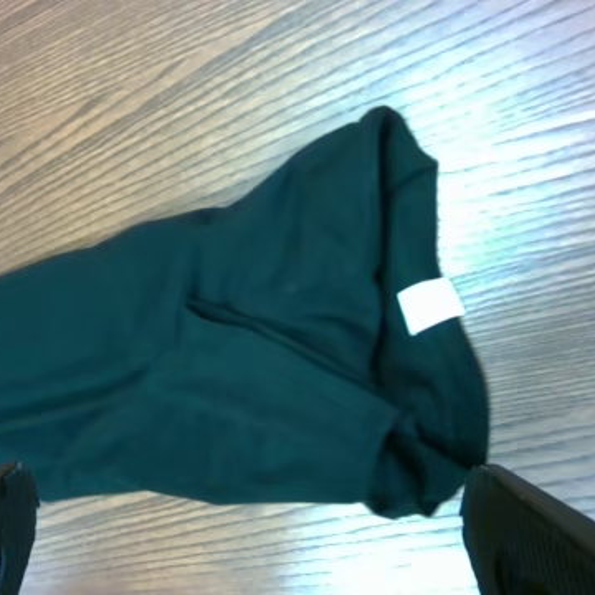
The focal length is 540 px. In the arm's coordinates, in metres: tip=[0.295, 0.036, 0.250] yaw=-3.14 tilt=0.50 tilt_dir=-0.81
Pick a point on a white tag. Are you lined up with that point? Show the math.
White tag: at (430, 304)
Going straight down, the gripper lands at: (392, 324)
Offset right in the image ≈ 0.021 m
Offset up in the image ≈ 0.013 m
Image right, in the arm's axes = (cos(yaw), sin(yaw)) = (cos(-3.14), sin(-3.14)) = (-1.000, -0.002)
Image up, in the arm's axes = (-sin(yaw), cos(yaw)) = (0.002, -1.000)
Move = offset right · image right + offset up · image up = 0.021 · (-1.000, -0.002) + 0.013 · (0.002, -1.000) = (-0.021, -0.013) m
Target = tip + move = (0.295, 0.036) + (-0.021, -0.013) = (0.274, 0.023) m
Distance to move = √((-0.021)² + (-0.013)²) = 0.025 m
Lined up (within 0.02 m)? 0.025 ≥ 0.02, so no
